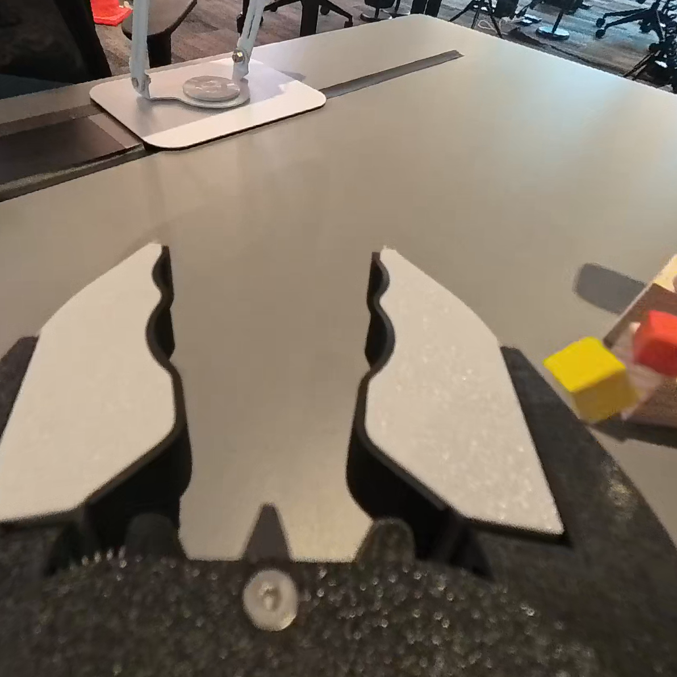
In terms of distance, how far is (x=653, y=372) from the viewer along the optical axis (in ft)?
0.828

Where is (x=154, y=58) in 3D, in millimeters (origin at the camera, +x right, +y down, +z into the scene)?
(-370, -562, 804)

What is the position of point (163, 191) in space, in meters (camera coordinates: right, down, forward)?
(-0.144, -0.122, 0.343)

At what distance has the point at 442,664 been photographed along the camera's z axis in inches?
2.02

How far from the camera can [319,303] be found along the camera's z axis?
297 mm

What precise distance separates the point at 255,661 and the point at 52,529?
31 mm

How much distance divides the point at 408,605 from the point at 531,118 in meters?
0.616

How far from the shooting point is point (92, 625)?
4.8 centimetres

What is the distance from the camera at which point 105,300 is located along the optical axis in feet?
0.305

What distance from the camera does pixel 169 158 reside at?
375mm

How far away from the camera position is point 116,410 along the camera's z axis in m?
0.073

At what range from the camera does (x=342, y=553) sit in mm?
208

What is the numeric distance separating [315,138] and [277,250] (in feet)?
0.605

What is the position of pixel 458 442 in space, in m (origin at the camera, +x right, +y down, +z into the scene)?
(0.017, 0.015, 0.077)

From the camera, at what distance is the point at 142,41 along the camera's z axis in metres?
0.374
